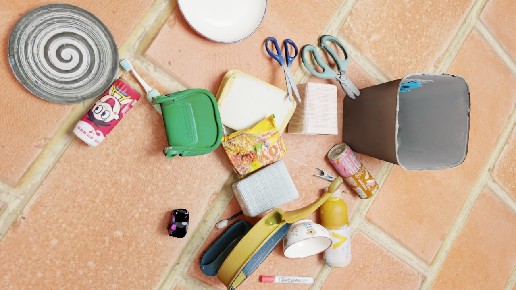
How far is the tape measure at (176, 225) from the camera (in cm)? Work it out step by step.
Endpoints: (178, 208), (178, 237)
Physical size ≈ 5.9 cm
Apparent size = 237 - 208 = 29 px
Focal length ≈ 370 px
Depth = focal length × physical size / apparent size = 370 × 5.9 / 29 = 75.3 cm
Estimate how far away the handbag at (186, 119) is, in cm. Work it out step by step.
Endpoints: (182, 90), (196, 155)
Physical size ≈ 12.9 cm
Apparent size = √((196 - 182)² + (155 - 90)²) = 66 px
Depth = focal length × physical size / apparent size = 370 × 12.9 / 66 = 72.3 cm
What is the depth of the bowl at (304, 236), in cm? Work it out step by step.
Endpoints: (282, 241), (331, 241)
Physical size ≈ 11.4 cm
Apparent size = 331 - 282 = 49 px
Depth = focal length × physical size / apparent size = 370 × 11.4 / 49 = 86.1 cm
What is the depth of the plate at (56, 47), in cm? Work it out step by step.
Endpoints: (7, 54), (118, 55)
Physical size ≈ 20.1 cm
Apparent size = √((118 - 7)² + (55 - 54)²) = 111 px
Depth = focal length × physical size / apparent size = 370 × 20.1 / 111 = 67.0 cm
